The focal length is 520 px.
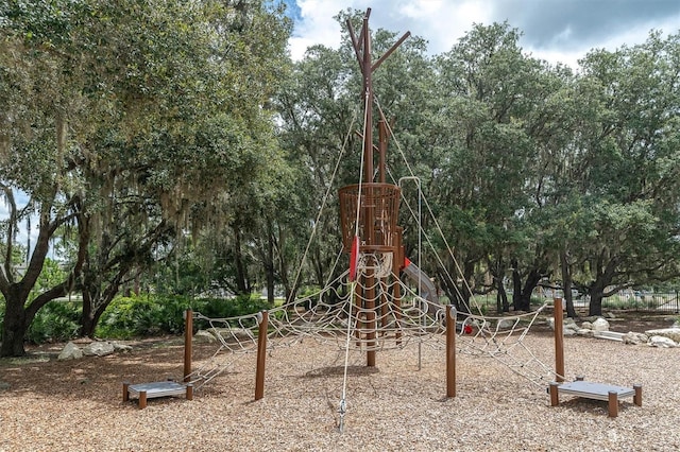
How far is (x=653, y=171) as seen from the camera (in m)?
12.4

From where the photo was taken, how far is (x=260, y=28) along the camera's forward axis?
9820 mm

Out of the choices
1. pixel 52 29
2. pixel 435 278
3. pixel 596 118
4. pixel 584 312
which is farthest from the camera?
pixel 584 312

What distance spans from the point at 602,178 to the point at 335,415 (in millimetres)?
11242

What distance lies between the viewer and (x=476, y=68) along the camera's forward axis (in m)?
14.2

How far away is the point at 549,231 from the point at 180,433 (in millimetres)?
9930

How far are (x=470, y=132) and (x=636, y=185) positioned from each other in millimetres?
4374

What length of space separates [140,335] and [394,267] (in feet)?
26.3

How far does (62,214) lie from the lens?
8.59 m

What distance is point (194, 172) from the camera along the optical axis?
8094mm

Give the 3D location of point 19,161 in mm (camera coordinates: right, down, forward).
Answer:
(-4410, -885, 7176)

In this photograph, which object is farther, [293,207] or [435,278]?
[435,278]

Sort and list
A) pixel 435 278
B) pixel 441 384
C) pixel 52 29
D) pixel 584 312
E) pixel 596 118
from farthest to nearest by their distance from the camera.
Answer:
1. pixel 584 312
2. pixel 435 278
3. pixel 596 118
4. pixel 441 384
5. pixel 52 29

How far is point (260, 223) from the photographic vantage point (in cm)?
1267

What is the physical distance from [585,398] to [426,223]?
364 inches

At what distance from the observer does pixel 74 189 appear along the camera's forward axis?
772cm

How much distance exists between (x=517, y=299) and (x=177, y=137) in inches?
594

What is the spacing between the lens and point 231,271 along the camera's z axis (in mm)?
20516

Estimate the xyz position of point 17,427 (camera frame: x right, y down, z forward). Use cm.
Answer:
(-274, 171, 443)

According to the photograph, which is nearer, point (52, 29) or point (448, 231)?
point (52, 29)

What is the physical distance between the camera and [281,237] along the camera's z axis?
546 inches

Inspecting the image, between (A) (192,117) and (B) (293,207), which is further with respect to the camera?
(B) (293,207)

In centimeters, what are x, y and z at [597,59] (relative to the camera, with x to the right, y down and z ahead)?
(671, -433, 1358)
